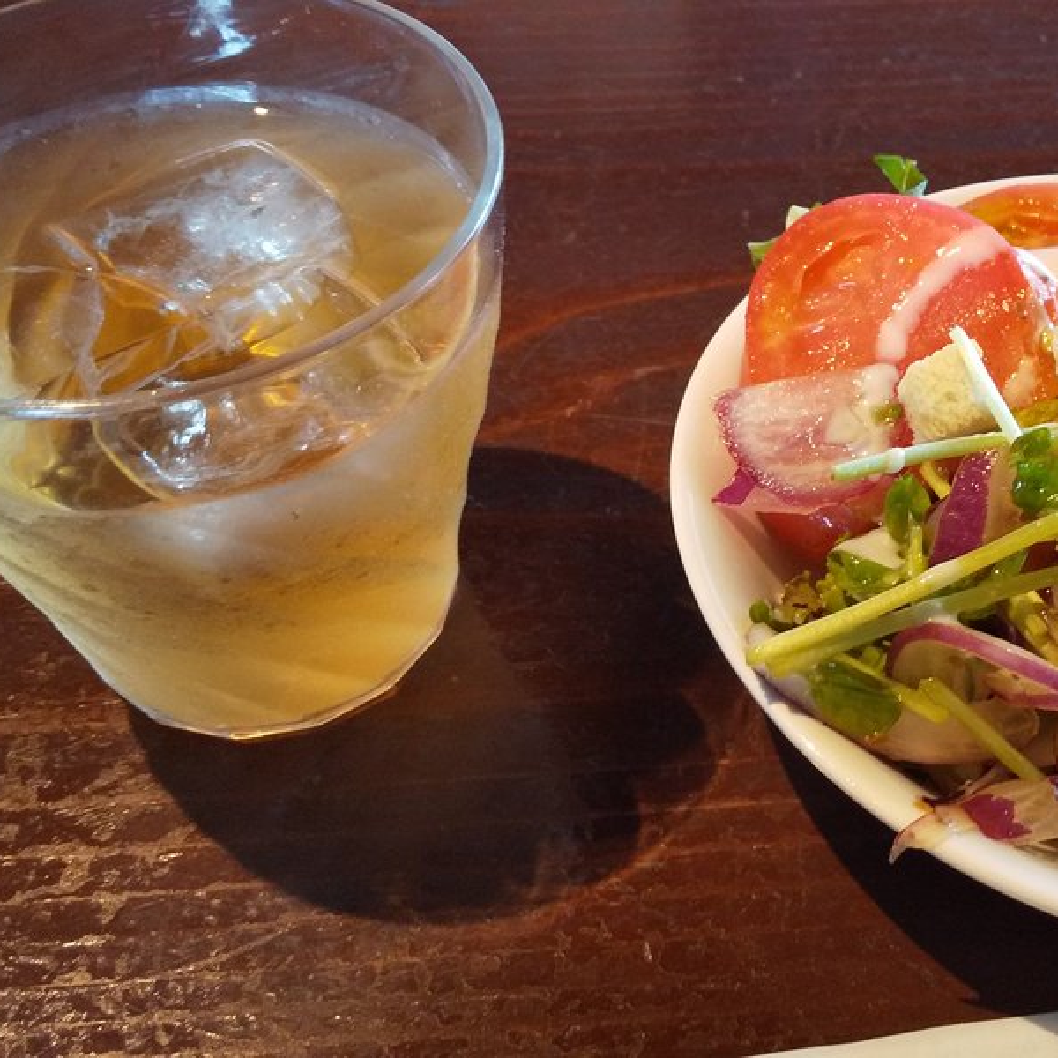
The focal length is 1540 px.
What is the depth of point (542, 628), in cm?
23.7
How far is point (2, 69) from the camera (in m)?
0.211
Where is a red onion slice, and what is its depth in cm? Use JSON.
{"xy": [1016, 812], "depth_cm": 18.9}
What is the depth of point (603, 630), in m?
0.237
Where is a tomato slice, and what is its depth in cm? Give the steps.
Pixel: (894, 295)
Edge pixels: (753, 284), (1043, 307)
Size in the image = sqrt((1043 - 753)^2 + (307 - 284)^2) = 291 px
Actual size ≈ 4.3 cm
Depth = focal length * actual size / size in the image = 1540 * 4.3 / 291 = 22.8 cm
